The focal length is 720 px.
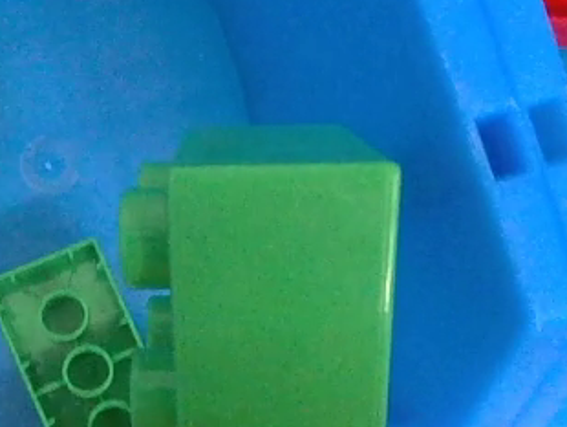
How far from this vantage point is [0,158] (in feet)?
0.689

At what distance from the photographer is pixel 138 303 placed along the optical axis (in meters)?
0.202

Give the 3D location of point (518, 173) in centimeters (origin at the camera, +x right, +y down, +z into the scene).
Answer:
(4.0, -0.7, 12.6)

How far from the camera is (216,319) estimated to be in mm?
61

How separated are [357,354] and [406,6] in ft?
0.290

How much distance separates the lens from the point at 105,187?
216 millimetres

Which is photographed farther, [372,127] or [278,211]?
[372,127]

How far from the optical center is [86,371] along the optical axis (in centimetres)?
18.4

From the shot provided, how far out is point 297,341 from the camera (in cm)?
6.2

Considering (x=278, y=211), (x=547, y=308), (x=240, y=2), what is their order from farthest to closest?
(x=240, y=2) → (x=547, y=308) → (x=278, y=211)

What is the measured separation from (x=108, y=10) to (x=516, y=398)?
0.165 m

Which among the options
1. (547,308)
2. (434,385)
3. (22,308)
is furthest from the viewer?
(22,308)

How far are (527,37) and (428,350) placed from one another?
0.067 meters

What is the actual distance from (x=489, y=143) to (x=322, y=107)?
0.195ft

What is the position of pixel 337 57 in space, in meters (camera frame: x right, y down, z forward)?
(0.012, -0.034, 0.166)

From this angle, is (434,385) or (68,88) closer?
(434,385)

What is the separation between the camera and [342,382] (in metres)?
0.063

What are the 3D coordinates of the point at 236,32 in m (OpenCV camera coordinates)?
(-0.014, -0.054, 0.222)

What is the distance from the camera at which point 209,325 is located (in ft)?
0.200

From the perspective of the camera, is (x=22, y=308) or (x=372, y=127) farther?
(x=22, y=308)

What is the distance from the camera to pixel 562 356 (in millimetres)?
133

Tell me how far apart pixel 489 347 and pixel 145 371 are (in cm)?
8.4

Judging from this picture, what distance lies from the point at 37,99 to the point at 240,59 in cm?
6.3
